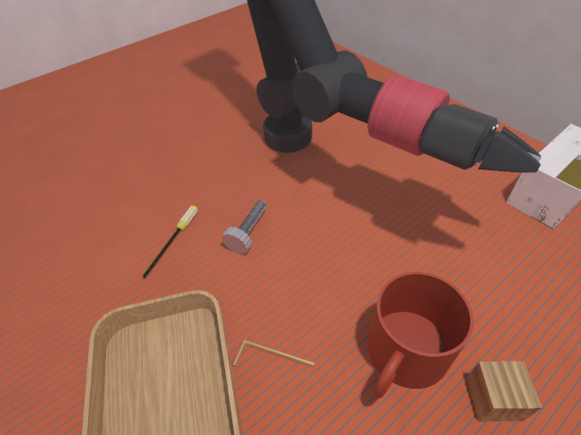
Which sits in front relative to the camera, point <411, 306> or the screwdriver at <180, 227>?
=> Point <411, 306>.
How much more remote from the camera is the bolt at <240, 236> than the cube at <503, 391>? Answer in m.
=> Approx. 0.142 metres.
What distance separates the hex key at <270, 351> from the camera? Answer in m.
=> Approx. 0.445 metres.
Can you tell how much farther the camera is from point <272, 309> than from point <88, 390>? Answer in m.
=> Approx. 0.091 metres.
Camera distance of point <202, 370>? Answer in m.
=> Approx. 0.435 metres.
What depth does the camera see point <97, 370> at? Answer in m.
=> Approx. 0.419 metres.
